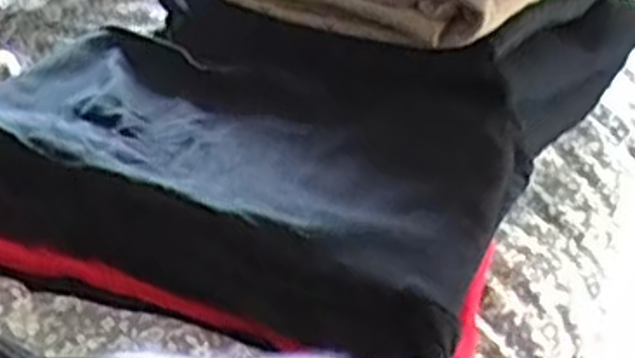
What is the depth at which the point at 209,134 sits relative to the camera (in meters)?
0.58

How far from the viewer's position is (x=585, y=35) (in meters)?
0.67

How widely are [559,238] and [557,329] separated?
0.08 meters

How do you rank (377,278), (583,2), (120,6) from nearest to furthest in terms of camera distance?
(377,278) < (583,2) < (120,6)

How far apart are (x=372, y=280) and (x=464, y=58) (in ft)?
0.56

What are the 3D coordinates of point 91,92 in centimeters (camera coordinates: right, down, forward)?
(-13.0, -5.0, 58.6)

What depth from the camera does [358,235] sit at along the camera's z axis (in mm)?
488

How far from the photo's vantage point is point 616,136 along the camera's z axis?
0.77 meters

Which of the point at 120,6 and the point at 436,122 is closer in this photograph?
the point at 436,122

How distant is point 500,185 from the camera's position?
551 millimetres

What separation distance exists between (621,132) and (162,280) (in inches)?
16.32

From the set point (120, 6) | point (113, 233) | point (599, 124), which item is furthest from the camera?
point (120, 6)

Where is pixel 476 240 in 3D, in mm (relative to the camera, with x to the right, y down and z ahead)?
(80, 31, 507)

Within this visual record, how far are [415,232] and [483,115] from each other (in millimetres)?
108

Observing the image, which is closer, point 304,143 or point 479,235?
point 479,235

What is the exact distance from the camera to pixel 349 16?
61.8cm

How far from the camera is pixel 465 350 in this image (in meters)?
0.49

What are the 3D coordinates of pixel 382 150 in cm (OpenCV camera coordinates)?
(3.6, -1.6, 55.8)

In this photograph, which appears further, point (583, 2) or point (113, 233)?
point (583, 2)

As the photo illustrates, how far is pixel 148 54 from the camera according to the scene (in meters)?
0.64

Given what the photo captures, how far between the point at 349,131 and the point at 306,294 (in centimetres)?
12.1

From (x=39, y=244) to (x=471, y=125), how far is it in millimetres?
246

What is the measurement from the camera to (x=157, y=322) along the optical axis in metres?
0.52
